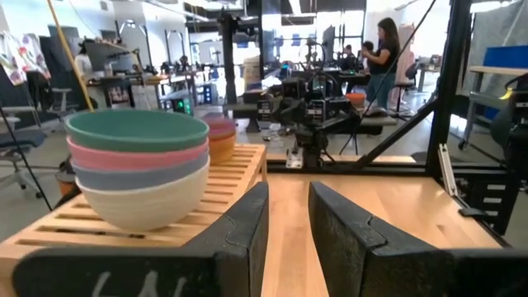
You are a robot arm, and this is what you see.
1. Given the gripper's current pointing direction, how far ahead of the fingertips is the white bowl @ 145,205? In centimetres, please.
13.4 cm forward.
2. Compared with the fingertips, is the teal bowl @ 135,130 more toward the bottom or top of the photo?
The teal bowl @ 135,130 is nearer the top of the photo than the fingertips.
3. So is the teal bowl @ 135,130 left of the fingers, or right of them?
Left!
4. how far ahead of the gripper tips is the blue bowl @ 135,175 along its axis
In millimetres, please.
I'd say 131 mm.
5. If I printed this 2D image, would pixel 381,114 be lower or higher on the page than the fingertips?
Pixel 381,114 is higher in the 2D image.
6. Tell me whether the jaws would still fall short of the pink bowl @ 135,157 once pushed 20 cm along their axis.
no
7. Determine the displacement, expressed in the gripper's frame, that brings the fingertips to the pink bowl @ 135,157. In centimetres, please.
In the end effector's own frame, reaching the pink bowl @ 135,157 takes a move of 13.1 cm to the left, 3.4 cm down and 13.3 cm forward.
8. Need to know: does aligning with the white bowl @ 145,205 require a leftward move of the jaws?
yes
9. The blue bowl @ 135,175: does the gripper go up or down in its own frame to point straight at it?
In gripper coordinates, pointing straight at the blue bowl @ 135,175 requires the gripper to move down.
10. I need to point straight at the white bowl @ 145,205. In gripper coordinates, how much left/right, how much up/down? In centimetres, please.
The sideways and vertical offset from the gripper's axis to the white bowl @ 145,205 is 13.1 cm to the left and 8.7 cm down.
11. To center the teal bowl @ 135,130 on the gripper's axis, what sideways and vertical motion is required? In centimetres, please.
The alignment correction needed for the teal bowl @ 135,130 in the gripper frame is 18.3 cm to the left and 3.9 cm down.
